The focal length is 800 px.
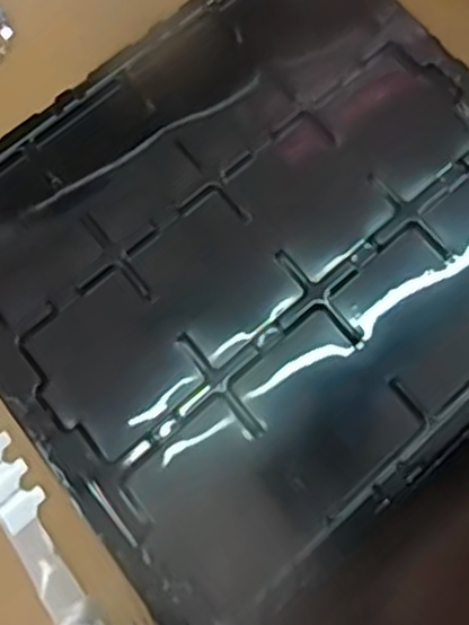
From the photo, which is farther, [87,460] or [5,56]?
[5,56]

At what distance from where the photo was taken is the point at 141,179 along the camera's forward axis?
1.780 feet

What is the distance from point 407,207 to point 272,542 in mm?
218

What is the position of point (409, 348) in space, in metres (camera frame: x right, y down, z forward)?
(0.110, 0.020, 0.513)

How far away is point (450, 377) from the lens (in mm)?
506

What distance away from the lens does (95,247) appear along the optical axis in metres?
0.536

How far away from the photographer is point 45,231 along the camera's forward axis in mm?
538

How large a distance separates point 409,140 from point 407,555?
255 millimetres

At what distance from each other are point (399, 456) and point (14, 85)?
0.356 m

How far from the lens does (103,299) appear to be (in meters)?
0.529

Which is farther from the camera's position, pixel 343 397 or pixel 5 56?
pixel 5 56

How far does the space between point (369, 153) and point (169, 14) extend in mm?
176

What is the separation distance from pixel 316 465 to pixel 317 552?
0.046 metres

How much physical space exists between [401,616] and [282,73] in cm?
33.8

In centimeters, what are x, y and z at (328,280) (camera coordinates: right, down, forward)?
(6.1, -2.2, 52.2)

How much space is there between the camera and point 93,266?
0.533 m

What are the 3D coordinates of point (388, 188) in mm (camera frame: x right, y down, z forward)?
(102, -82, 526)

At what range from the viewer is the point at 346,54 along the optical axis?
1.785 feet

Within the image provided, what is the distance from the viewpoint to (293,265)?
0.528 meters

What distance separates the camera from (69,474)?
1.682 ft
